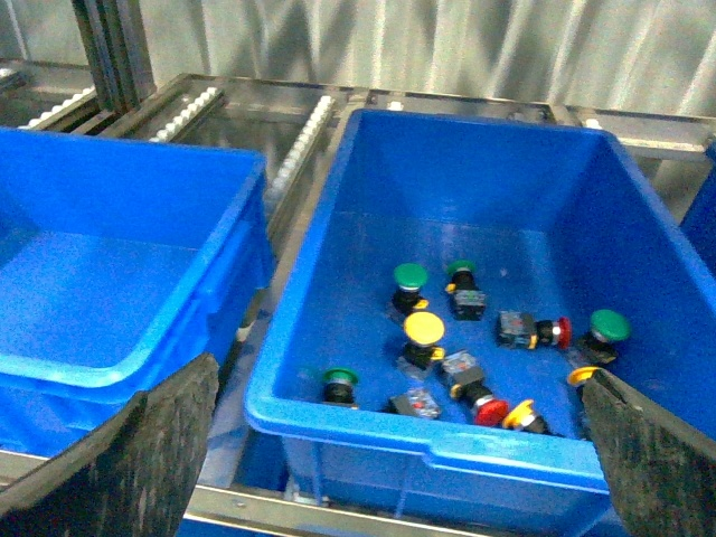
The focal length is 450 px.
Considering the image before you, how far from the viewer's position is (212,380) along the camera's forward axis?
0.297ft

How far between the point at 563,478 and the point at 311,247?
257 millimetres

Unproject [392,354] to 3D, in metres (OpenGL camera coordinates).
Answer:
(0.039, -0.091, -0.505)

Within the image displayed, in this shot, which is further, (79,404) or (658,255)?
(658,255)

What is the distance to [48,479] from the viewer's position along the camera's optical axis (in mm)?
61

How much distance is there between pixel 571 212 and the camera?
0.65 metres

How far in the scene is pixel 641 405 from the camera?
0.282 feet

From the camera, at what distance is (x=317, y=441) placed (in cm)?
29.2

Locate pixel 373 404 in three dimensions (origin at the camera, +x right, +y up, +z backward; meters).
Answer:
(0.016, -0.132, -0.451)

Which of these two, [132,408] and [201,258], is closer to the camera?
[132,408]

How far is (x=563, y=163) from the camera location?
62.5 cm

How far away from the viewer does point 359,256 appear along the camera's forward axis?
64.0cm

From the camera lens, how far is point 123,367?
0.949ft

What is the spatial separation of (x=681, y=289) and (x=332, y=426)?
33.3 cm

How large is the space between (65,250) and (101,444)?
2.167ft

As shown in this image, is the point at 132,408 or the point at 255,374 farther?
the point at 255,374

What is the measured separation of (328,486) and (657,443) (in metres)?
0.32

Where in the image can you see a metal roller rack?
(300, 147)
